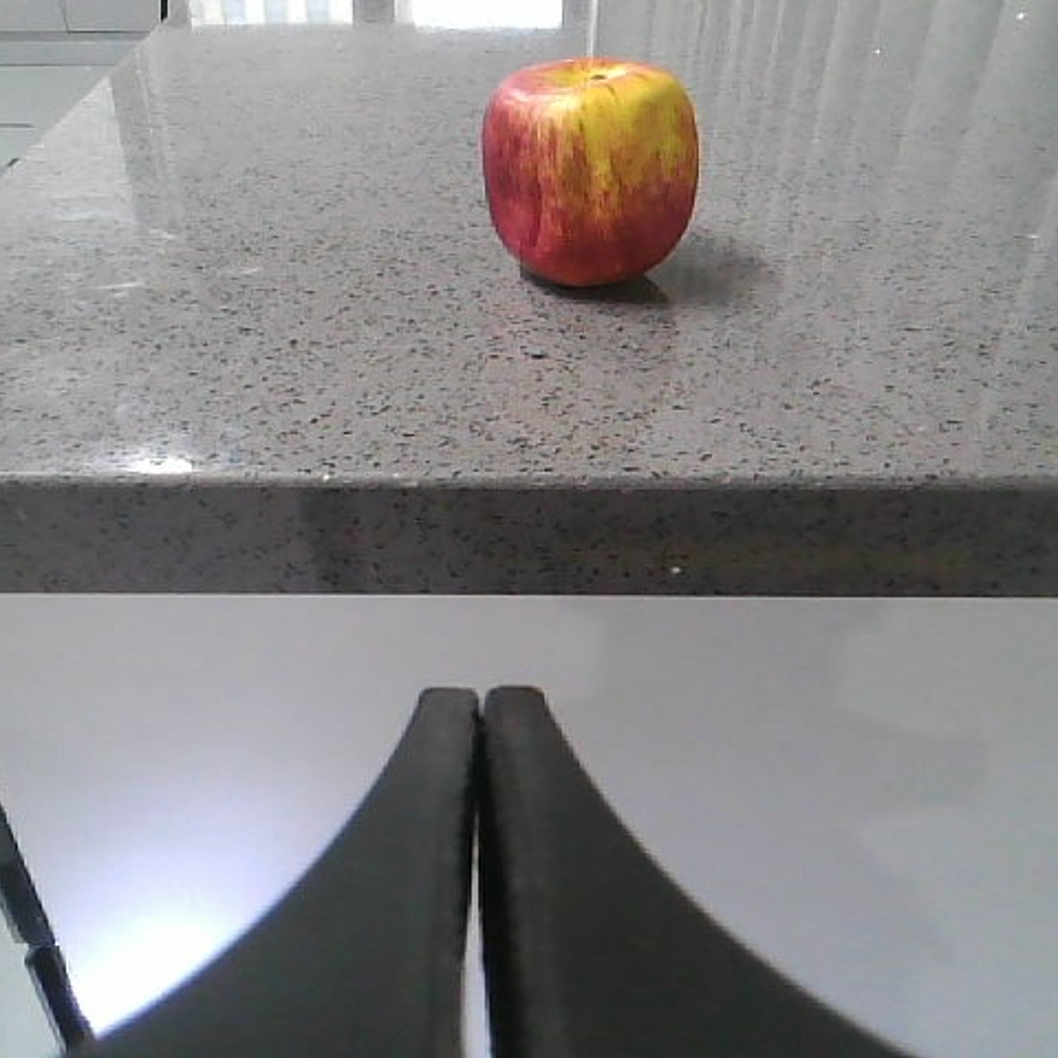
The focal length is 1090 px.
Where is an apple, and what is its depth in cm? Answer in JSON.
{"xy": [589, 168], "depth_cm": 33.8}
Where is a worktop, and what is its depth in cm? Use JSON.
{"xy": [223, 331], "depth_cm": 34.8}
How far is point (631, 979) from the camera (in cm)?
6.6
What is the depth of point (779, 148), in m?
0.497
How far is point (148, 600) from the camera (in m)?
0.309
